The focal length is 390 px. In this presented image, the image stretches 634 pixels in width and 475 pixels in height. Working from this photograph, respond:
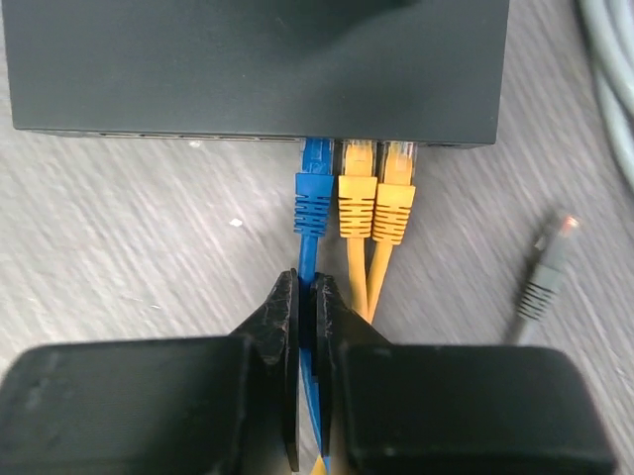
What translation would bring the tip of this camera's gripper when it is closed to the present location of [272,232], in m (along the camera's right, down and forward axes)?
(-0.015, -0.020, 0.005)

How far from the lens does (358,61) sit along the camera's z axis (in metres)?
0.115

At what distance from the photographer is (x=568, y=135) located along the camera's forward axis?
5.75 inches

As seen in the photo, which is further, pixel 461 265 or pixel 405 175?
pixel 461 265

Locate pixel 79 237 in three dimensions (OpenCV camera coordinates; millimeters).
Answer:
(-98, 0, 157)

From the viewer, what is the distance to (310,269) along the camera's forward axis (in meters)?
0.133

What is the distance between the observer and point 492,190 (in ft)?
0.492

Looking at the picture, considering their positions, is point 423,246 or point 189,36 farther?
point 423,246

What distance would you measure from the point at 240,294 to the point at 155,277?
36 mm

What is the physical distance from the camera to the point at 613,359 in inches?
6.28

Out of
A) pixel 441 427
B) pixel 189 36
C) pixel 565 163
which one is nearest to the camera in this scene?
pixel 441 427

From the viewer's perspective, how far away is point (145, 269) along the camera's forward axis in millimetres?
159

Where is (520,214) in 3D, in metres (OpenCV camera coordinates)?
(0.079, -0.009, 0.151)

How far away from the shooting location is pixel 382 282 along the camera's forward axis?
0.145 m

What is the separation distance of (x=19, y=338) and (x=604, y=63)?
0.259 meters

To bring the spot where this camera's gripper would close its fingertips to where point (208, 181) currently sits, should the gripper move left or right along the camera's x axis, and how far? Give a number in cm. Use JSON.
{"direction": "left", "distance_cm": 4.0}

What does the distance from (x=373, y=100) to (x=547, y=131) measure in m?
0.076

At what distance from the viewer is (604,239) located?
0.498 ft

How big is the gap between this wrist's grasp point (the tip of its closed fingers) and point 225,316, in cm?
4.1

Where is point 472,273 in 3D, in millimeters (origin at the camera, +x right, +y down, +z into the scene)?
(62, 15, 155)

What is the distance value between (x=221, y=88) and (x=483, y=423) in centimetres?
11.4

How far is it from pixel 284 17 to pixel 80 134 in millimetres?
81

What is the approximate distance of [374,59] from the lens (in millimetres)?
115

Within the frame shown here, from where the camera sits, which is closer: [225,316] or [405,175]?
[405,175]

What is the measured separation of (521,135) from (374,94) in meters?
0.067

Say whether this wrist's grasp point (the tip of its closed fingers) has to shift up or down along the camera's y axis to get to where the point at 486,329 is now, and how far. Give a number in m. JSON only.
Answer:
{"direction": "down", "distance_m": 0.020}

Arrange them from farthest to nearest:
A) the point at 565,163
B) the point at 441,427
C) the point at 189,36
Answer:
1. the point at 565,163
2. the point at 189,36
3. the point at 441,427
